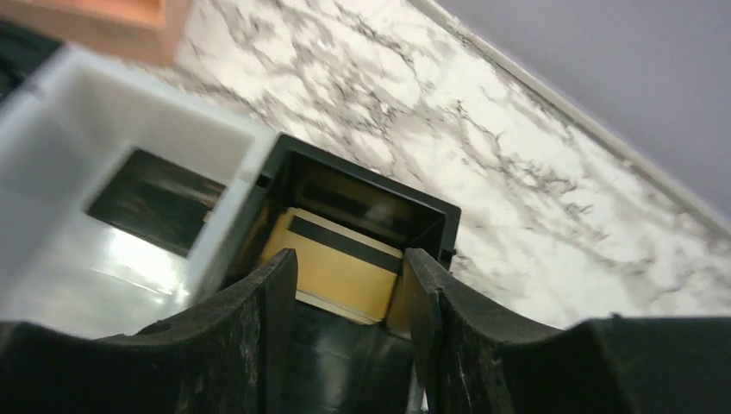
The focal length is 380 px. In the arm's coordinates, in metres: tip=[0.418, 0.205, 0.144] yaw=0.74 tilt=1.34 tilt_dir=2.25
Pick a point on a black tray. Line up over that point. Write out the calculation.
Black tray: pixel (362, 185)
Spot straight below the gripper: (313, 313)
Offset right in the image ≈ 0.018 m
Offset up in the image ≈ 0.062 m
Image right, in the arm's axes = (cos(yaw), sin(yaw)) = (cos(0.74), sin(0.74)) = (0.738, 0.674)
Image up, in the arm's axes = (-sin(yaw), cos(yaw)) = (-0.674, 0.738)
Move = offset right × image right + offset up × image up = 0.018 × (0.738, 0.674) + 0.062 × (-0.674, 0.738) = (-0.029, 0.058) m
Target = tip + move = (0.418, 0.205) + (-0.029, 0.058) = (0.389, 0.263) m
Distance to move = √((-0.029)² + 0.058²) = 0.065 m
Lined up before moving (within 0.02 m)? 0.065 ≥ 0.02, so no
